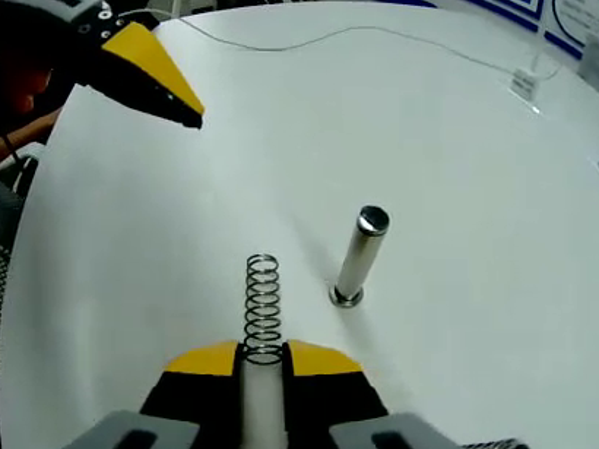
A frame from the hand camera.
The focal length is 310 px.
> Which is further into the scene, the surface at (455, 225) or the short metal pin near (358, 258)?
The farther one is the surface at (455, 225).
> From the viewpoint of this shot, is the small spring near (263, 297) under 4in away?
No.
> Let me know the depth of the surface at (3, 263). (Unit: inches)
It's 5.7in away.
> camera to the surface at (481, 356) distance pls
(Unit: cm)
About 12.6cm from the camera.
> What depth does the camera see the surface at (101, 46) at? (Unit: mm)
Somewhere near 79mm.
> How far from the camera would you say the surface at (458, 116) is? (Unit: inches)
It's about 10.4in away.
